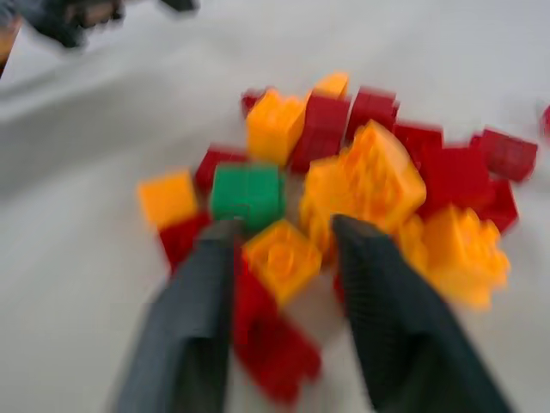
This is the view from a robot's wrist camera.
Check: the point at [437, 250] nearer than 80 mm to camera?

nope

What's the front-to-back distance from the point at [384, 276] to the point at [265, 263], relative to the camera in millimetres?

about 83 mm

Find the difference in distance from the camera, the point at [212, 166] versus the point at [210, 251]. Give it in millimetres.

about 125 mm

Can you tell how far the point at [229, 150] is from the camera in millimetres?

about 228 mm

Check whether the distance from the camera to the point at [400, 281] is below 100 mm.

yep

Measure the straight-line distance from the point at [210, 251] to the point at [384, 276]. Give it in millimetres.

about 37 mm

